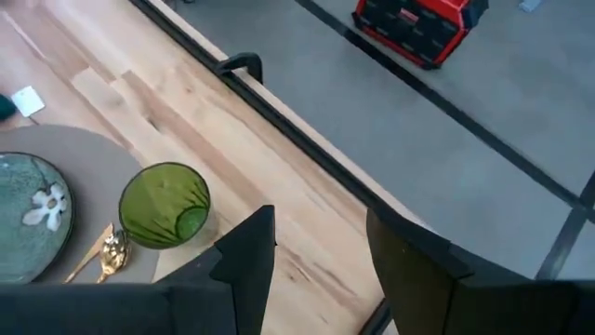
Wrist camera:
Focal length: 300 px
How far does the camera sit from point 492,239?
136.5 cm.
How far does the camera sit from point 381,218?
9.3 cm.
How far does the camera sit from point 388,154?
145.9 cm.
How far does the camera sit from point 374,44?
165.9 cm.
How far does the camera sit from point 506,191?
144.3 cm.
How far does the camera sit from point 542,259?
135.5 cm.
